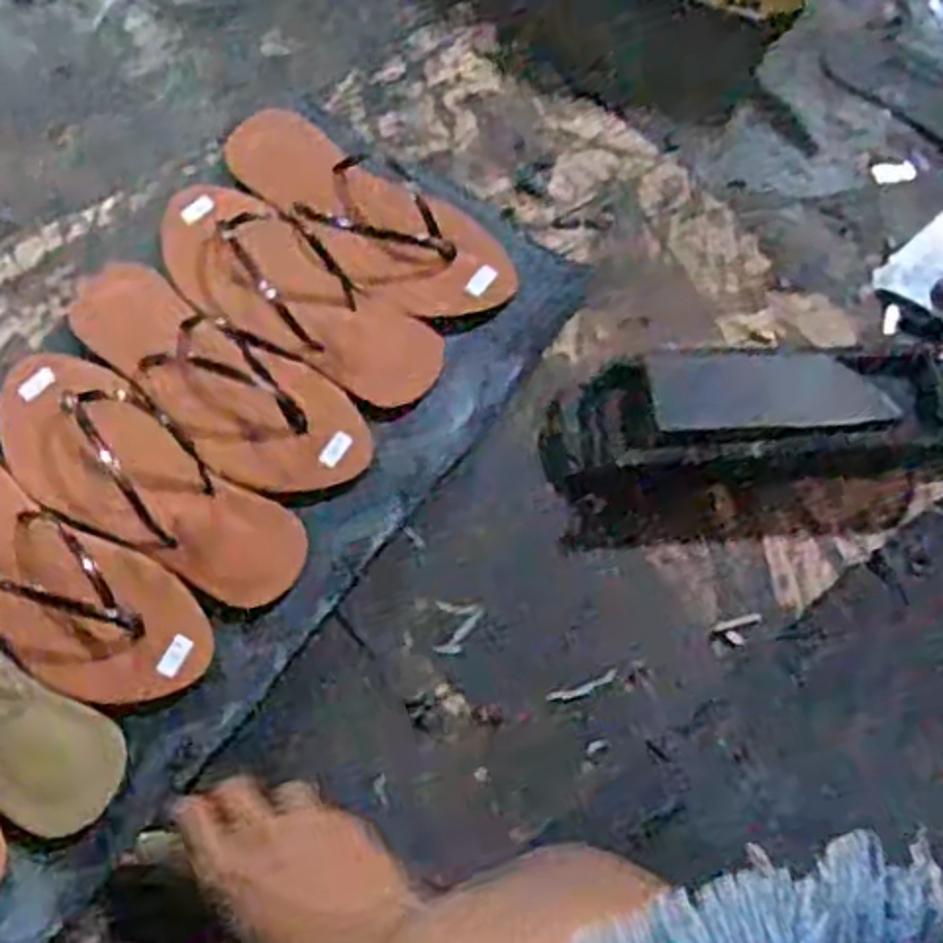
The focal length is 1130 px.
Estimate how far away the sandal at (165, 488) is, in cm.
72.1
